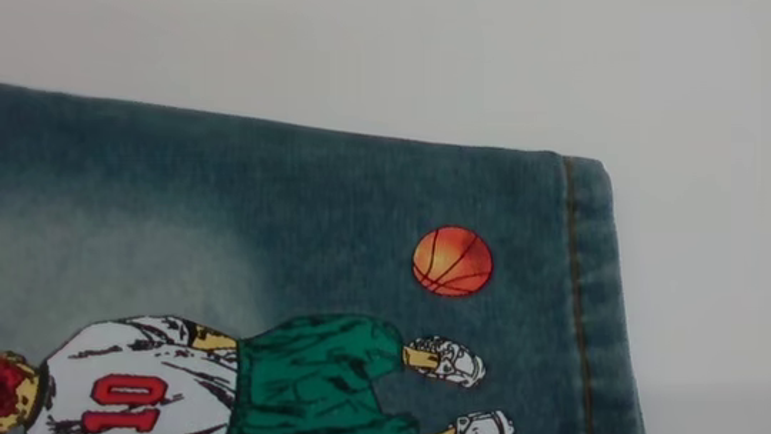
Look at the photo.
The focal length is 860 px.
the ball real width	2.7 cm.
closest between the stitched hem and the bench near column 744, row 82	The stitched hem.
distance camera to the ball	29.1 cm.
